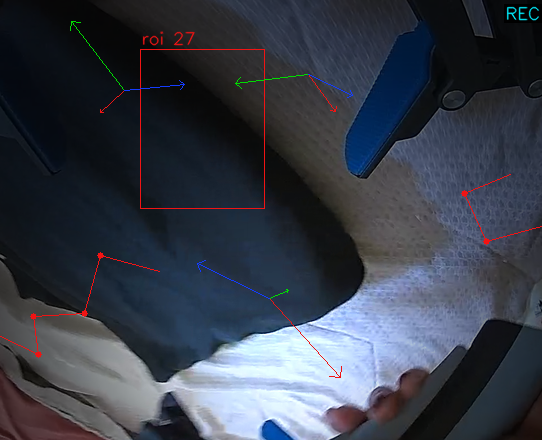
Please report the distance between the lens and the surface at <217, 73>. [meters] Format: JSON {"answer_m": 0.139}
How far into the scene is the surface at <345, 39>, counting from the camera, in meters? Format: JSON {"answer_m": 0.123}
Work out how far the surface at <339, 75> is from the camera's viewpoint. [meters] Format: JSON {"answer_m": 0.134}
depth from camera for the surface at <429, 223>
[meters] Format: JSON {"answer_m": 0.168}
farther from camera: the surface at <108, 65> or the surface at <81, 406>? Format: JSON {"answer": "surface at <81, 406>"}
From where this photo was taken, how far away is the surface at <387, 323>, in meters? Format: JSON {"answer_m": 0.219}
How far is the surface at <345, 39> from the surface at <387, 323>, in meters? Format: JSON {"answer_m": 0.176}
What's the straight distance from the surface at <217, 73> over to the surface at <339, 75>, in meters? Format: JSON {"answer_m": 0.051}
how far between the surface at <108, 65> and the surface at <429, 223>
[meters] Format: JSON {"answer_m": 0.166}
